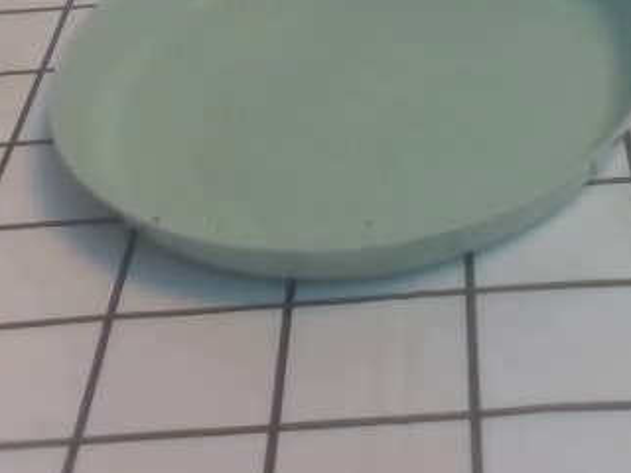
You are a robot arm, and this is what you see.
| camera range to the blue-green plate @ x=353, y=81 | 37.9 centimeters |
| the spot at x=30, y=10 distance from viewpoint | 44.8 centimeters |
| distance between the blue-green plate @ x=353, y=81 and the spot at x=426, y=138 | 3.9 centimeters |
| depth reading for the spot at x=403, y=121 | 36.1 centimeters |
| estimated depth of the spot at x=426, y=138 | 35.3 centimeters |
